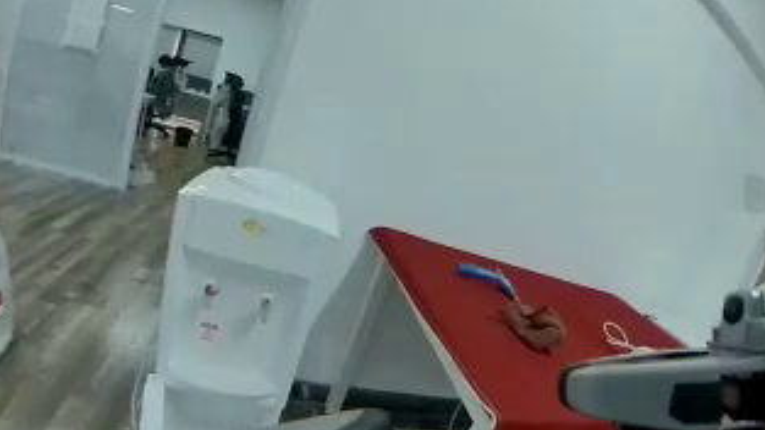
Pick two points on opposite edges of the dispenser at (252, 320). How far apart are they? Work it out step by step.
Actual size ≈ 29.5 cm
Edge pixels: (162, 306), (307, 330)
Size in the image = √((307 − 162)² + (330 − 306)²) = 147 px
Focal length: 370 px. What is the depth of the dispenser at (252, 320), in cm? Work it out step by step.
Distance = focal length × actual size ÷ size in the image = 370 × 29.5 ÷ 147 = 74.3 cm
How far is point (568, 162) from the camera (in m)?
1.242
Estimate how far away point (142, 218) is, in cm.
234.5
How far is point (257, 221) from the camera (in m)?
0.626
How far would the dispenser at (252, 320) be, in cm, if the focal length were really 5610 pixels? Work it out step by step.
Distance = focal length × actual size ÷ size in the image = 5610 × 29.5 ÷ 147 = 1125.8 cm
